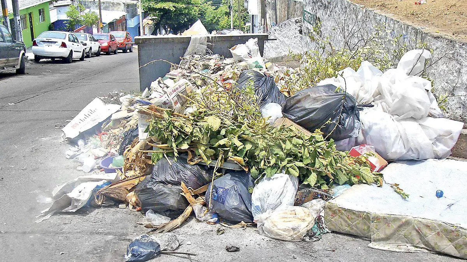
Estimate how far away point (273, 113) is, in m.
4.574
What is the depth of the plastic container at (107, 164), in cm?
480.1
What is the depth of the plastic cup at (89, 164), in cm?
484.8
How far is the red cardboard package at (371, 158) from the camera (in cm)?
416.4
